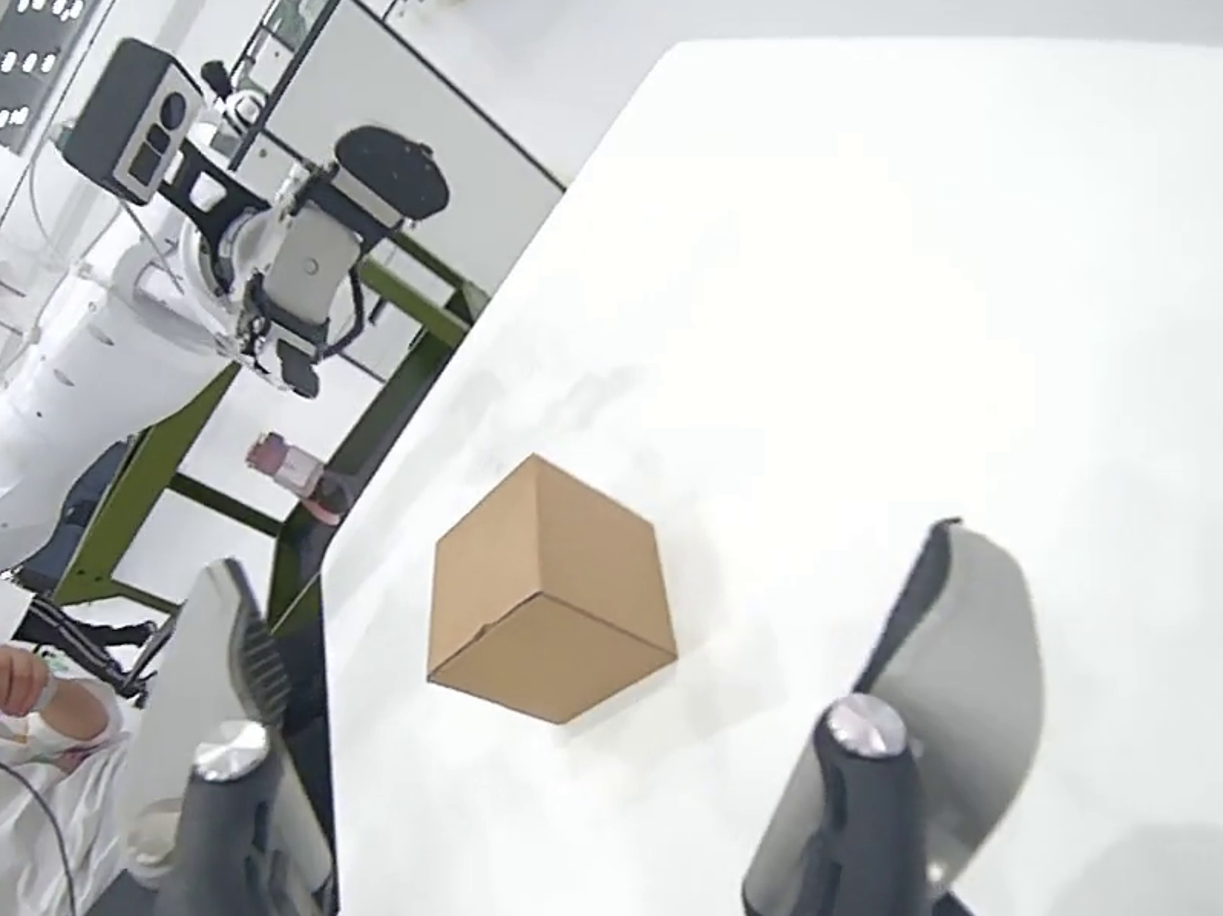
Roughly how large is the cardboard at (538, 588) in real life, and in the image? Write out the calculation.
Physical size ≈ 12.1 cm
Opposite edges: (436, 553), (672, 634)
Size in the image = √((672 - 436)² + (634 - 553)²) = 250 px
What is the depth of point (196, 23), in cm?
564.4
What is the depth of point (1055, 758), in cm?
19.7
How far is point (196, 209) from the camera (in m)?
0.414
